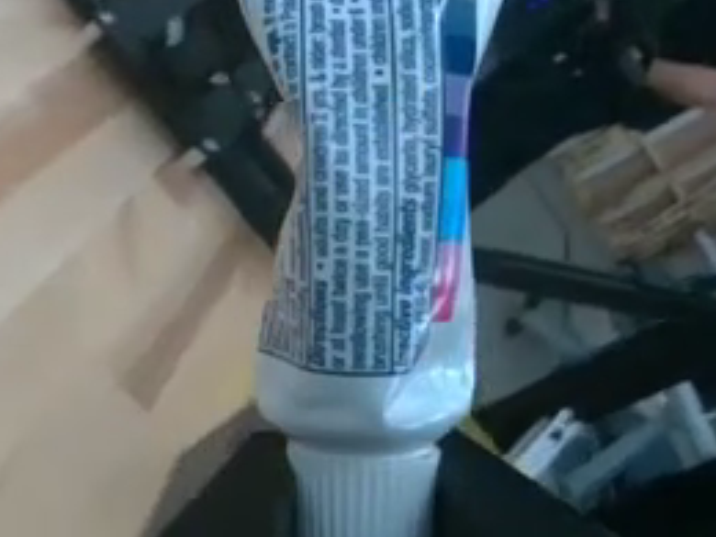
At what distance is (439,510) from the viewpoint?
0.088 metres

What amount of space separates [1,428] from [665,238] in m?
4.726

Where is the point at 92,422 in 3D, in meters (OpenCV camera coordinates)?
(-0.132, 0.077, 0.430)

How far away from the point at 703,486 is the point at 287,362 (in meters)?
1.922

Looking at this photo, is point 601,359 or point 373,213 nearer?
point 373,213

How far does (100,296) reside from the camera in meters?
0.480

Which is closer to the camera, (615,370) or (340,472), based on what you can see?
(340,472)

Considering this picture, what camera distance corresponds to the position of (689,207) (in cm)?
472.3

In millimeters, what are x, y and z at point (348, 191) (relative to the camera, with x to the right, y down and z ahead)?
(-1, -7, 87)

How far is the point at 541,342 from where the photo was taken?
3543mm

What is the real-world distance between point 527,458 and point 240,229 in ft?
0.870

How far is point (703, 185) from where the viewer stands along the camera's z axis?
4.671 metres

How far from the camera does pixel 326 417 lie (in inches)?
3.52

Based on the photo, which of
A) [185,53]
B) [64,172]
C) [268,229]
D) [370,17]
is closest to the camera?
[370,17]

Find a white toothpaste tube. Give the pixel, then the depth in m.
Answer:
[362, 97], 0.087 m

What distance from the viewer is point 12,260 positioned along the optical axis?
1.439 ft

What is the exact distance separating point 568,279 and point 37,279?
35.4 centimetres

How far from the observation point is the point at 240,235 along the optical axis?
63.1 cm
